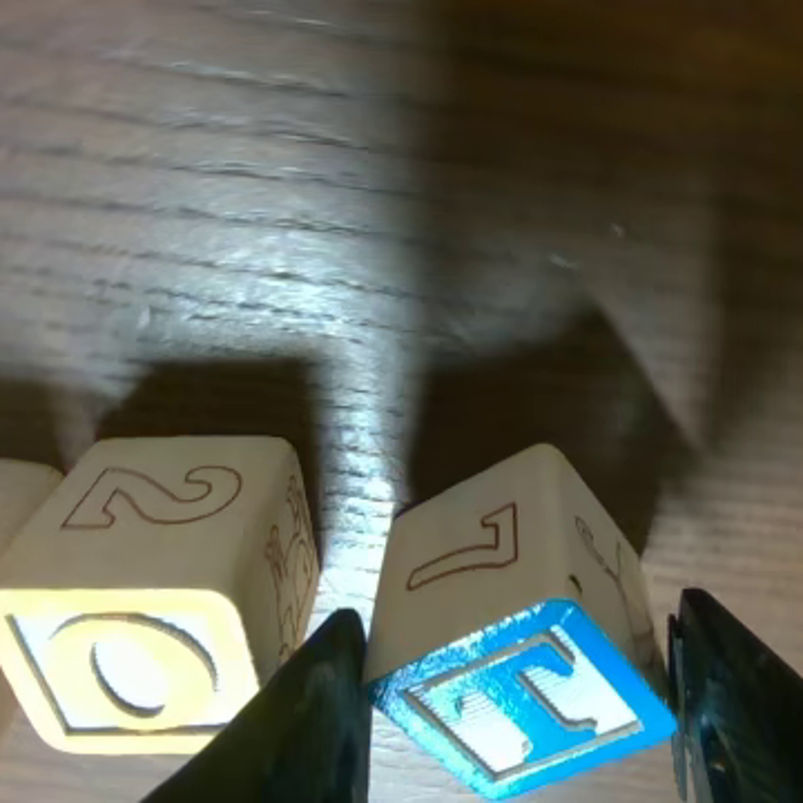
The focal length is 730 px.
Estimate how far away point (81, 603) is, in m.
0.08
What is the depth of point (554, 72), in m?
0.08
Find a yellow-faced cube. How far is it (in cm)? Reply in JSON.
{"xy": [141, 601], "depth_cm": 8.1}
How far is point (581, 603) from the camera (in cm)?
8.0
